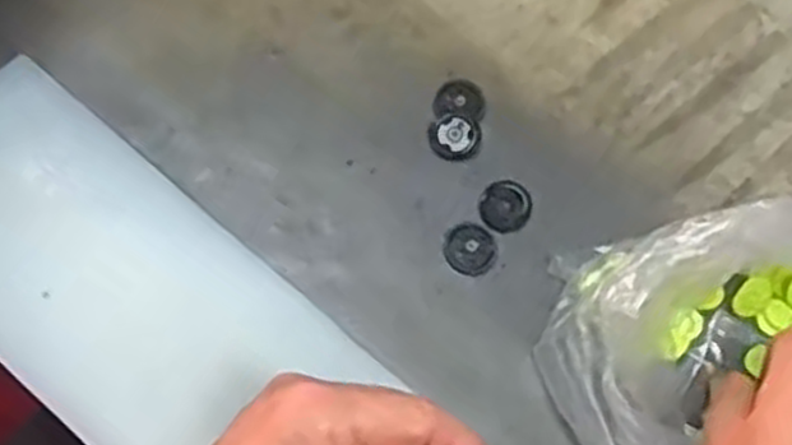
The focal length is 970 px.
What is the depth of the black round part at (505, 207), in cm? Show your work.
Edges: (504, 179), (504, 235)
Real size ~ 2.2 cm
Size in the image = 235 - 179 = 56 px
Distance from the camera = focal length * real size / size in the image = 970 * 2.2 / 56 = 38.1 cm
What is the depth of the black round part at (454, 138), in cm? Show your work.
Edges: (427, 136), (481, 136)
Real size ~ 2.2 cm
Size in the image = 481 - 427 = 54 px
Distance from the camera = focal length * real size / size in the image = 970 * 2.2 / 54 = 39.5 cm
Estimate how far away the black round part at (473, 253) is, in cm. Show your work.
Edges: (470, 222), (470, 277)
Real size ~ 2.2 cm
Size in the image = 277 - 222 = 55 px
Distance from the camera = focal length * real size / size in the image = 970 * 2.2 / 55 = 38.8 cm
